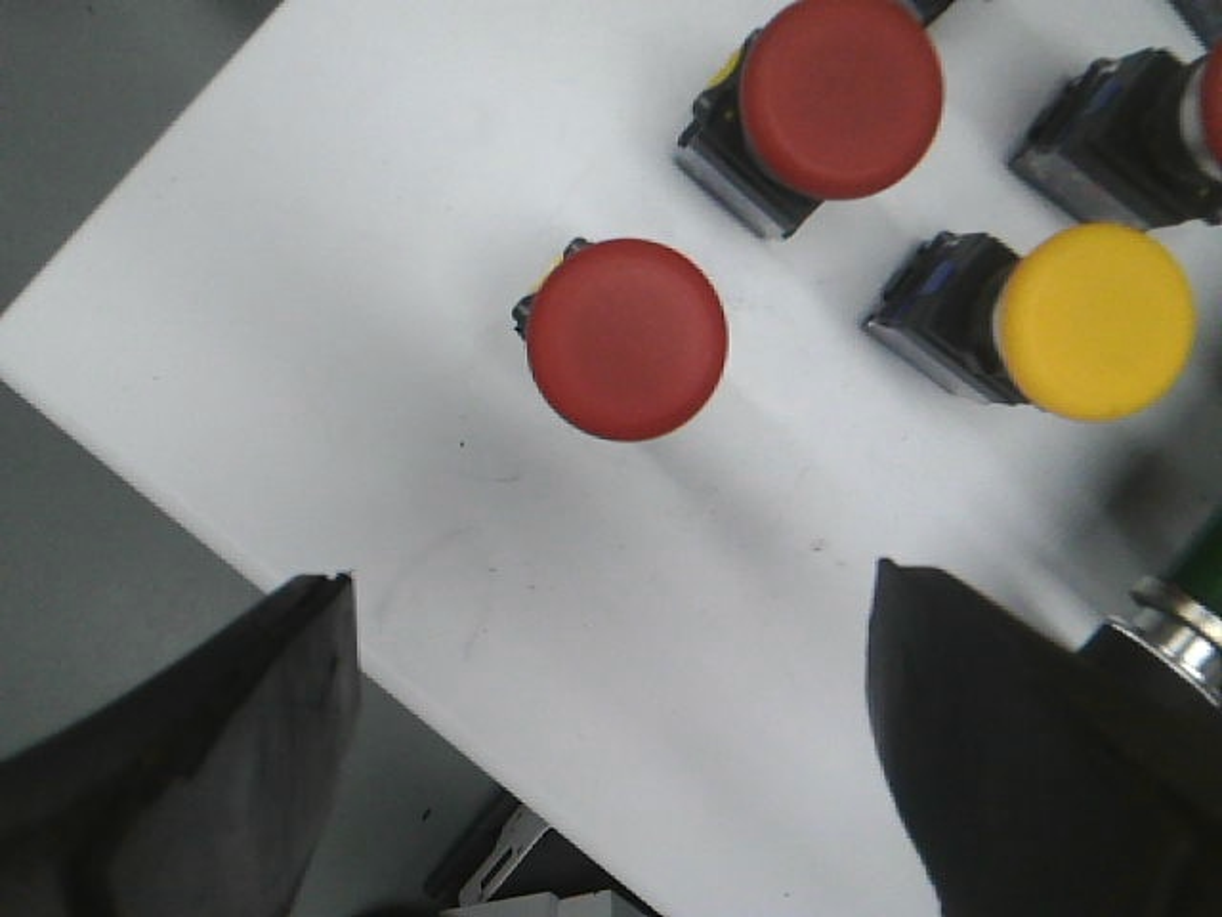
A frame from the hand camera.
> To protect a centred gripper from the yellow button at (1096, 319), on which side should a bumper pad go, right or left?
right
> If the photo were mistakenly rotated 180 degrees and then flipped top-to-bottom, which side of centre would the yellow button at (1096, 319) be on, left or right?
left
